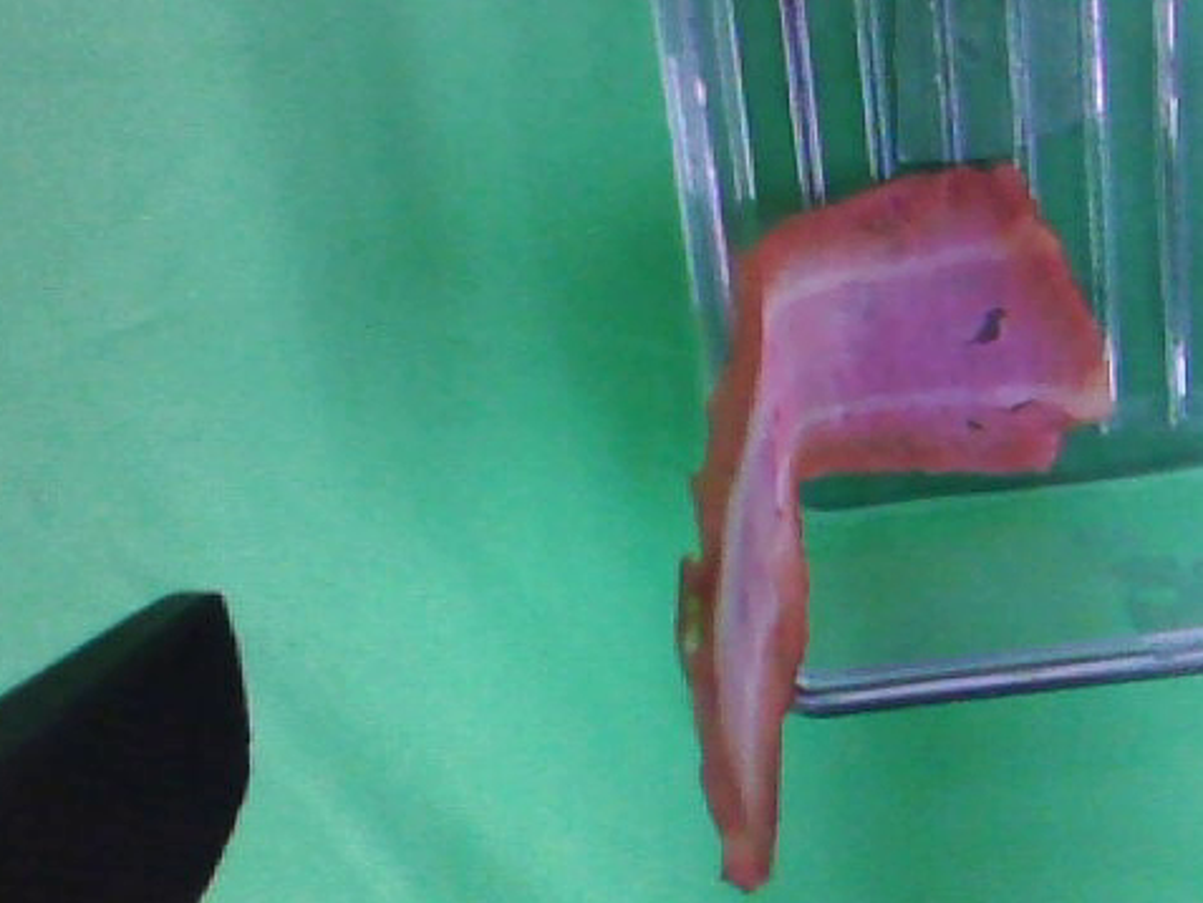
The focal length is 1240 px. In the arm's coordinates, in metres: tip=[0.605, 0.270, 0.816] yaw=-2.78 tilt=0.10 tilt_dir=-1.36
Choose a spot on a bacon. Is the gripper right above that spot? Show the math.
Bacon: pixel (876, 430)
Where the gripper would land: (743, 673)
Error right in the image ≈ 0.024 m
Error up in the image ≈ -0.003 m
Image right, in the arm's axes = (cos(yaw), sin(yaw)) = (cos(-2.78), sin(-2.78)) = (-0.935, -0.354)
Image up, in the arm's axes = (-sin(yaw), cos(yaw)) = (0.354, -0.935)
Move = error right × image right + error up × image up = 0.024 × (-0.935, -0.354) + (-0.003) × (0.354, -0.935) = (-0.024, -0.006) m
New position = tip + move = (0.605, 0.270) + (-0.024, -0.006) = (0.581, 0.264) m
Distance to move = √((-0.024)² + (-0.006)²) = 0.025 m
Lined up (within 0.02 m)? 0.025 ≥ 0.02, so no
